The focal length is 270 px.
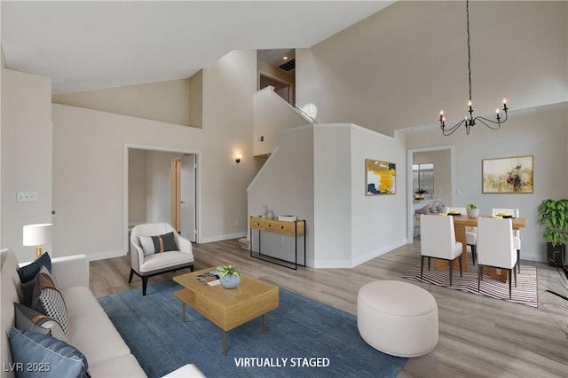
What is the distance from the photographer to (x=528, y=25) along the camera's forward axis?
4188mm

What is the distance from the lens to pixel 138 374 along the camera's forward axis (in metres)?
1.35

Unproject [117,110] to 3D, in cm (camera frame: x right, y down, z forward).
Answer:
(-336, -158, 539)

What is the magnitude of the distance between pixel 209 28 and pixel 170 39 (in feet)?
1.73

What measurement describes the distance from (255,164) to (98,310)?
228 inches

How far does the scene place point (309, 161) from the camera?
4.37 m

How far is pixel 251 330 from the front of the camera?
246 cm

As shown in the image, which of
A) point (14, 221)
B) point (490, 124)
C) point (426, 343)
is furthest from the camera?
point (490, 124)

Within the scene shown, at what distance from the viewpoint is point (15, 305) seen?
140 centimetres

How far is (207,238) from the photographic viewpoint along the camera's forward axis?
6.32 metres

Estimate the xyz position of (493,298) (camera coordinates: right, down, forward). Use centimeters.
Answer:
(244, 128, 311)

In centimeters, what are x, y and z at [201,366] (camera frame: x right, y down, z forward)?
(-61, 131, 197)

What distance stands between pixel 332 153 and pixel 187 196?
3.91m

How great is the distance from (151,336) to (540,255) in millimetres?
6020

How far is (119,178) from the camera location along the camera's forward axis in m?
5.10

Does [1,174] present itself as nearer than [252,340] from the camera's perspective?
No

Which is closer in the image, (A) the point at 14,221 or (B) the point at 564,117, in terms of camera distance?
(A) the point at 14,221

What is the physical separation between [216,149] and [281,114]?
1920mm

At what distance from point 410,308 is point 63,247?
529 cm

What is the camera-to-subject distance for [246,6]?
3.20 meters

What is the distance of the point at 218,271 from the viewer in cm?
246

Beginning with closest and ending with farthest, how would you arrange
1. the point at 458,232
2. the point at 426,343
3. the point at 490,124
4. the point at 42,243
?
the point at 426,343 < the point at 42,243 < the point at 458,232 < the point at 490,124

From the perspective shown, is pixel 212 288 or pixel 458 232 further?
pixel 458 232
